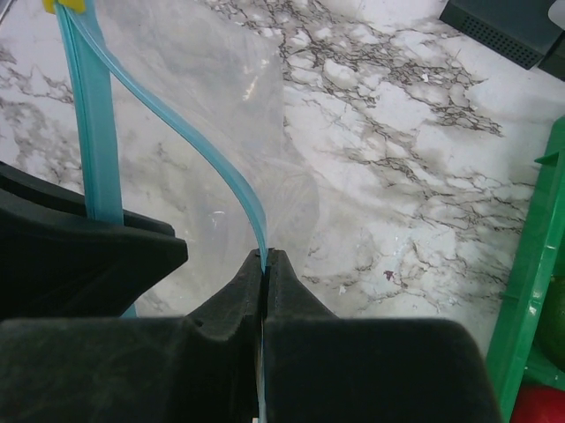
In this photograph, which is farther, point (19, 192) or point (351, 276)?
point (351, 276)

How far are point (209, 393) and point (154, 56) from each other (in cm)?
39.0

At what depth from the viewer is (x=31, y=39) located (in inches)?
15.51

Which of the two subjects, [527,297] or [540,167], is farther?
[540,167]

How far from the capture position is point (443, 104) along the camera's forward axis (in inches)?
13.17

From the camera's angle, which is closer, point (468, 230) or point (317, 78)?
point (468, 230)

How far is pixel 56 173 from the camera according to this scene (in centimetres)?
37.5

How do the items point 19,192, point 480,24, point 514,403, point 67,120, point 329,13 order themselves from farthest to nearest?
point 67,120
point 329,13
point 480,24
point 514,403
point 19,192

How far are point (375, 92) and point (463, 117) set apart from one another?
8.7 cm

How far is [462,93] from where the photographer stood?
333mm

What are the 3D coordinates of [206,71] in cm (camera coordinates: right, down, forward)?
(-8.3, -14.9, 36.0)

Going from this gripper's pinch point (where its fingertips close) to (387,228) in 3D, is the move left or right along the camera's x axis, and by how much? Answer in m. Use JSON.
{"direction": "right", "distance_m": 0.104}

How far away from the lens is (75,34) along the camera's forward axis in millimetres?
105

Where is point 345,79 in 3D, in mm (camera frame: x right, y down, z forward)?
(61, -136, 348)

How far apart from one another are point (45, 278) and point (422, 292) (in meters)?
0.298

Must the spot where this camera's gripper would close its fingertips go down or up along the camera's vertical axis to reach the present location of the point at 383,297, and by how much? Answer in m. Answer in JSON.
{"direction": "down", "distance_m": 0.059}

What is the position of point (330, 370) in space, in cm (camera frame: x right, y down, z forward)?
(0.4, 1.4, 3.0)

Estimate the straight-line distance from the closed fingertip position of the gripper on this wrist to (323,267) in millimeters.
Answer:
191

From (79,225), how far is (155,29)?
0.331 metres

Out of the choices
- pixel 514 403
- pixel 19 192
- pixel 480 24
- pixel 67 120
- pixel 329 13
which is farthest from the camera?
pixel 67 120

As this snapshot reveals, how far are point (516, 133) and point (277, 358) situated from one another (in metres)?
0.377

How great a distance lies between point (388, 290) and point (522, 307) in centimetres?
10.5

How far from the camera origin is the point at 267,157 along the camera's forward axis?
347 millimetres

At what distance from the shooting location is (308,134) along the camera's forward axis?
34.7 cm

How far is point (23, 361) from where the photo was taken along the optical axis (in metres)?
0.031

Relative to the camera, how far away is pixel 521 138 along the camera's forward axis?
323 millimetres

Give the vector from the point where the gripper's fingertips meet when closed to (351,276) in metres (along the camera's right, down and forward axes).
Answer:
(0.069, 0.040, 0.180)
